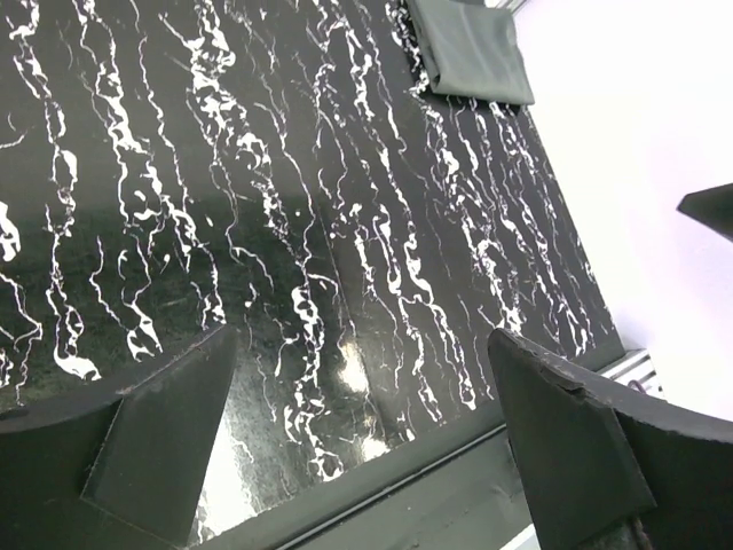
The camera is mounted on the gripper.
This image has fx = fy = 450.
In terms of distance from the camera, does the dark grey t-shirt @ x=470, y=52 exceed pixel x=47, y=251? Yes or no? Yes.
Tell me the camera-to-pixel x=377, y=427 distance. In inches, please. 19.6 inches.
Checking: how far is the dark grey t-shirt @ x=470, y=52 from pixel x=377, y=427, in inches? 24.8 inches.
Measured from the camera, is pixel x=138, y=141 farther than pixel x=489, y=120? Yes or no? No.
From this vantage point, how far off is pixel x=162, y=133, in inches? 18.4 inches.
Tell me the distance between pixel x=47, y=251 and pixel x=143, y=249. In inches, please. 3.0 inches.
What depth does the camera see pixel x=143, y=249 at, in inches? 16.8 inches.
